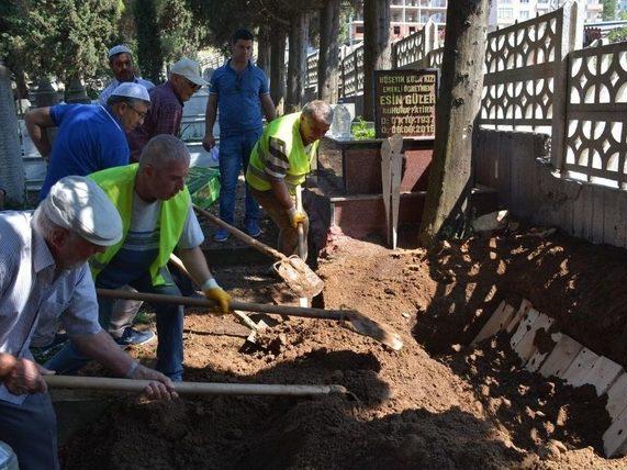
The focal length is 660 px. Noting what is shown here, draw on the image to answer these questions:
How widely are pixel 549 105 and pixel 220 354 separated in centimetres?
376

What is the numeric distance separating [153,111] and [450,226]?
2973 millimetres

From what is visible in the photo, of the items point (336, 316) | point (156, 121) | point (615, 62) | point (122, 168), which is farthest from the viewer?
point (156, 121)

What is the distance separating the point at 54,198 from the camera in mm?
2156

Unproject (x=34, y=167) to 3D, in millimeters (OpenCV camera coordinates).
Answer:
(-4619, -1118, 10879)

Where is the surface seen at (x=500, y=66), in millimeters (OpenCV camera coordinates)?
(2036, -1838, 7151)

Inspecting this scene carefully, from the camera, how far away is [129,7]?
36.6m

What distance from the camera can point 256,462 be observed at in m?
3.24

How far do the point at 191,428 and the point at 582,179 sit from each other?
381cm

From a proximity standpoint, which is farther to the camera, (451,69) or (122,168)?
(451,69)

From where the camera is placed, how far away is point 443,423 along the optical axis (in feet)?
10.4

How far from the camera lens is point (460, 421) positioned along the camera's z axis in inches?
128

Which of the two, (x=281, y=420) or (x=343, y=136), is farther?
(x=343, y=136)

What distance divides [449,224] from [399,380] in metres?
2.55

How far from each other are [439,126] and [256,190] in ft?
6.12

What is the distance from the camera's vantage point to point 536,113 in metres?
6.33

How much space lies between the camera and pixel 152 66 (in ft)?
80.2

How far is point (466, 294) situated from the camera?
5.38m

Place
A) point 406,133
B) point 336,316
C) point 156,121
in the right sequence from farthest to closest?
1. point 406,133
2. point 156,121
3. point 336,316

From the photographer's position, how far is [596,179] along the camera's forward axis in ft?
17.6

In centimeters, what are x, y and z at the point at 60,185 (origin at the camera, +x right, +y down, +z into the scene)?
(-85, -17, 221)

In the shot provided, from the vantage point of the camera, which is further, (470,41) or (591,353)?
(470,41)

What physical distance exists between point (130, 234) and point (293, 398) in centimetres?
127
